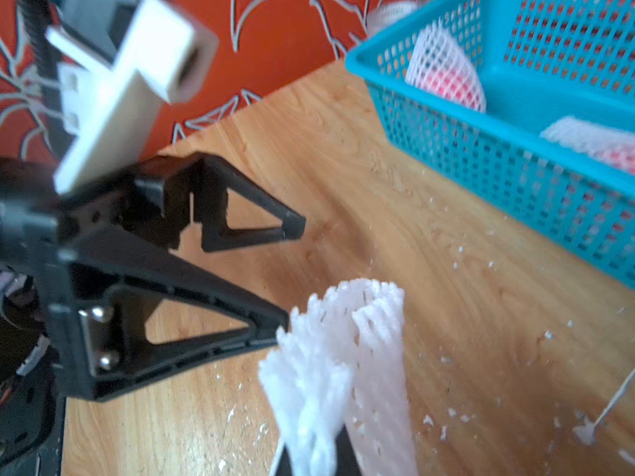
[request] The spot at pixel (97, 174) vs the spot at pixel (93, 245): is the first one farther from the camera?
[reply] Yep.
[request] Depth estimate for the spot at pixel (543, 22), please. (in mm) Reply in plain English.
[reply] It's about 366 millimetres away.
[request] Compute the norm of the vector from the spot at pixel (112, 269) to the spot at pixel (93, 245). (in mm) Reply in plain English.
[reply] Around 12 millimetres.
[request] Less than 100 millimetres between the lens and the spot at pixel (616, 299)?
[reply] Nope.
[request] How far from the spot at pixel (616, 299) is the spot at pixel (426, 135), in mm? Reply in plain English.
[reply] Roughly 196 millimetres.
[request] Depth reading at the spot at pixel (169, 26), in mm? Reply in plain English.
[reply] Estimated at 120 millimetres.
